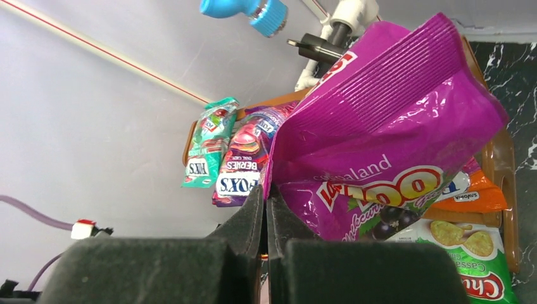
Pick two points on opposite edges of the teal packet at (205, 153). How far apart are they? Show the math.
Physical size ≈ 16.4 cm
Opposite edges: (196, 187), (222, 99)
Size in pixels = √((222 - 196)² + (187 - 99)²) = 92 px
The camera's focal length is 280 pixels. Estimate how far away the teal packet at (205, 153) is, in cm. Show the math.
Distance from the camera = focal length × physical size / size in pixels = 280 × 16.4 / 92 = 49.9 cm
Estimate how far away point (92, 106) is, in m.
0.602
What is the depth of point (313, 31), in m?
0.819
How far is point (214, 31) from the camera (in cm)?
67.3
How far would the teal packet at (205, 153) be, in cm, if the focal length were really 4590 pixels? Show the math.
Distance from the camera = focal length × physical size / size in pixels = 4590 × 16.4 / 92 = 818.2 cm
